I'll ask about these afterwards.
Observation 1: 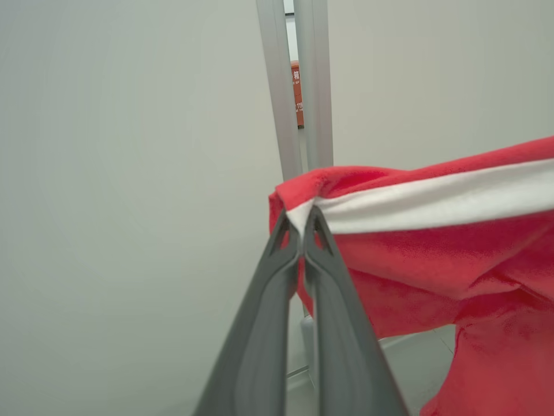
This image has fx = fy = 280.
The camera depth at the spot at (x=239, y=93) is thirty-four centimetres.
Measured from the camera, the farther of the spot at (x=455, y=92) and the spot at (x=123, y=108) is the spot at (x=455, y=92).
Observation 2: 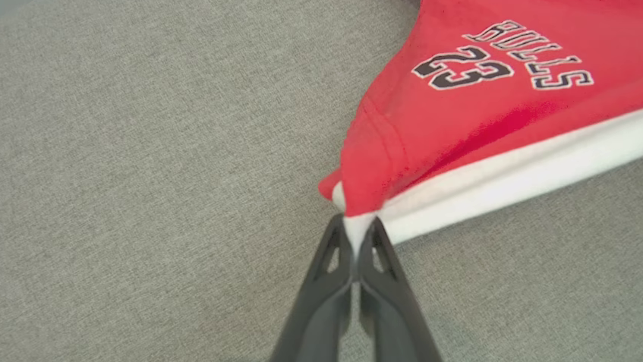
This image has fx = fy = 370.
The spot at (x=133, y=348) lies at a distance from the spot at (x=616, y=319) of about twenty-nine centimetres.
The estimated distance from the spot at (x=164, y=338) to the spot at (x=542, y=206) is twenty-four centimetres.
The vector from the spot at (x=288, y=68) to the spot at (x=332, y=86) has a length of three centimetres.
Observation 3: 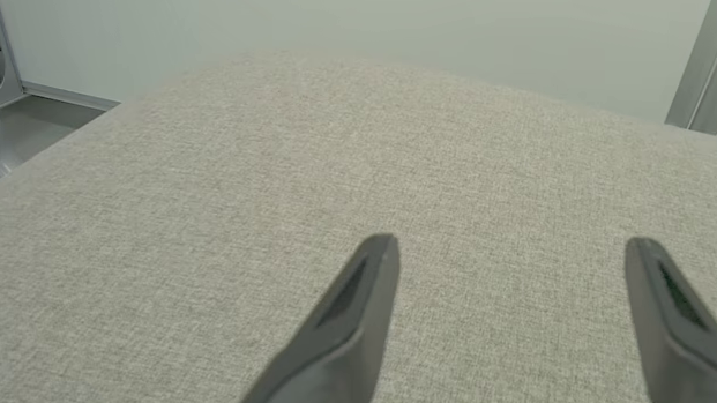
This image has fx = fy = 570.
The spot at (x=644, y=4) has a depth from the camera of sixty-two centimetres.
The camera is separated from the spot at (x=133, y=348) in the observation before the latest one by twenty centimetres.
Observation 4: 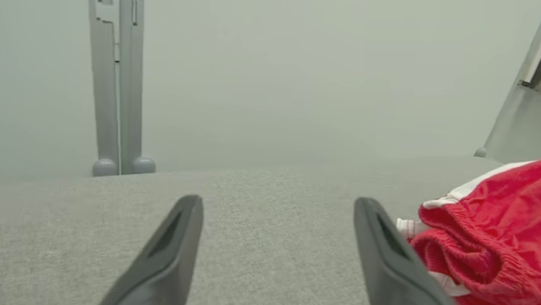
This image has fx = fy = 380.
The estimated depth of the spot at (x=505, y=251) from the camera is twenty-five centimetres.
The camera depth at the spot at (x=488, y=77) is ninety-nine centimetres.
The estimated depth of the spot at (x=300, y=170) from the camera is forty-seven centimetres.
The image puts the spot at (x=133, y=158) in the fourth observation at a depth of seventy centimetres.
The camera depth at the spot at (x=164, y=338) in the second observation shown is twenty-one centimetres.
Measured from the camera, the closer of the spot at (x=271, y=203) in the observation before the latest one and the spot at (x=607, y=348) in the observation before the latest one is the spot at (x=607, y=348) in the observation before the latest one.
